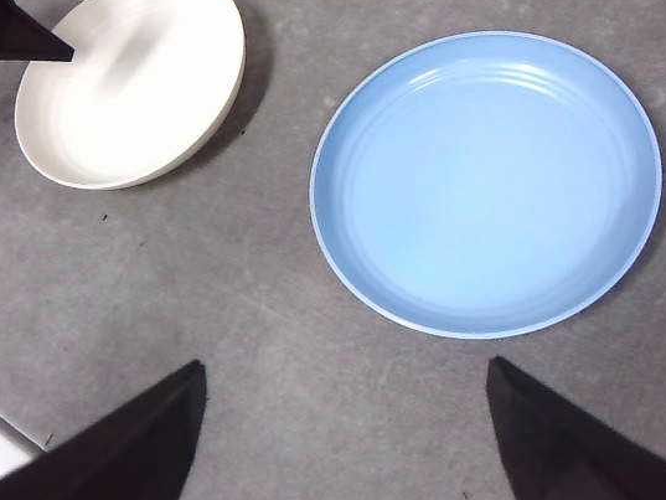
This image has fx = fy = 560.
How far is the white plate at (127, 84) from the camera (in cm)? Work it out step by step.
Real size: about 19.7 cm
Edge pixels: (30, 162), (234, 2)
Apparent size = sqrt((234 - 30)^2 + (162 - 2)^2) = 259 px
Distance = focal length * real size / apparent size = 560 * 19.7 / 259 = 42.6 cm
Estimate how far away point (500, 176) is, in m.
0.344
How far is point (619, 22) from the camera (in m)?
0.367
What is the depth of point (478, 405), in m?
0.307
